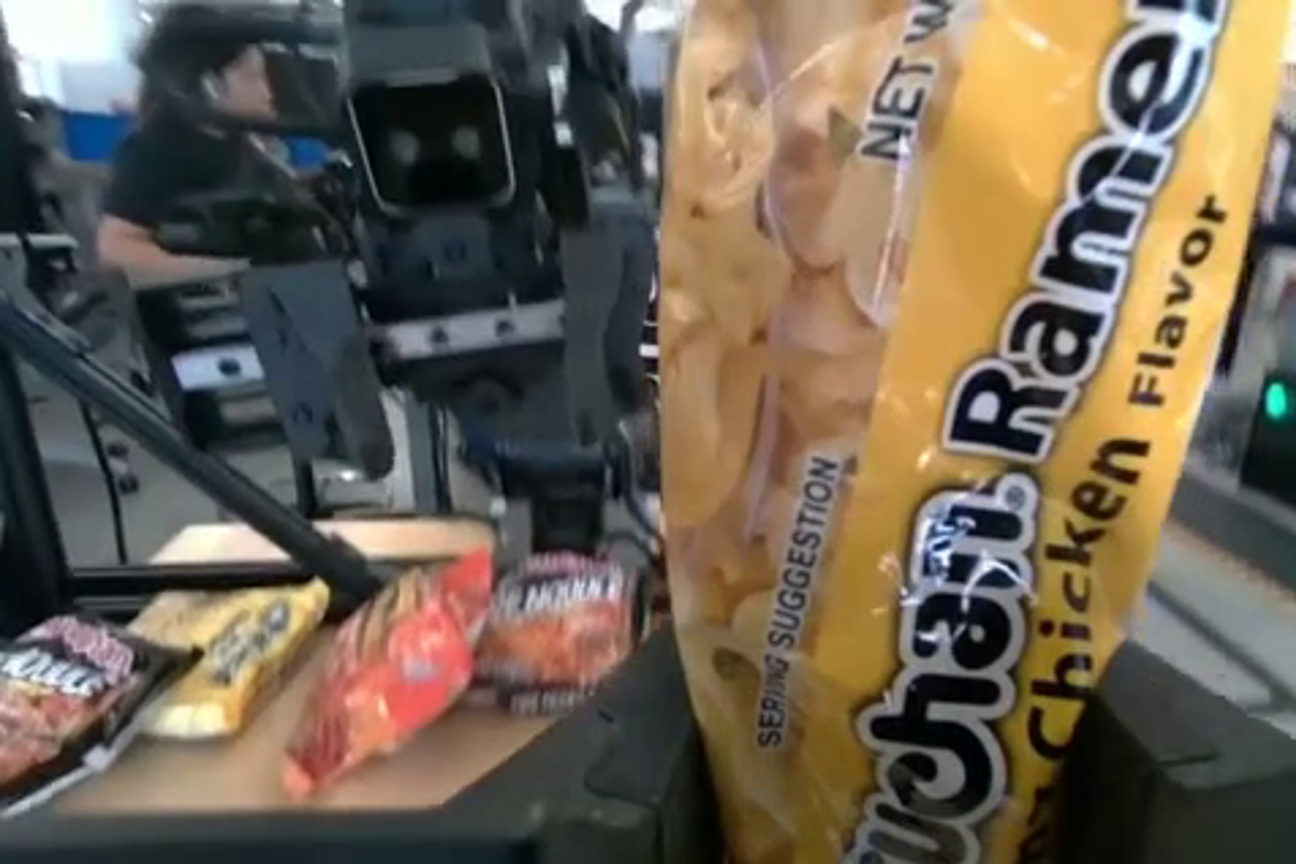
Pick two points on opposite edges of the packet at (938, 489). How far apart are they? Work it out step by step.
True size ≈ 4.0 cm
Opposite edges: (664, 489), (1175, 489)
Size in the image = 1175 - 664 = 511 px
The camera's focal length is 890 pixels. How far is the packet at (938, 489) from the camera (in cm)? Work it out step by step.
Depth = focal length * true size / size in the image = 890 * 4.0 / 511 = 7.0 cm
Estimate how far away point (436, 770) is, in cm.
48.4
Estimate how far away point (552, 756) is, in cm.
6.6
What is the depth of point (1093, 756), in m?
0.068
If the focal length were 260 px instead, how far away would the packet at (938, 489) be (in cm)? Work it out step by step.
Depth = focal length * true size / size in the image = 260 * 4.0 / 511 = 2.0 cm
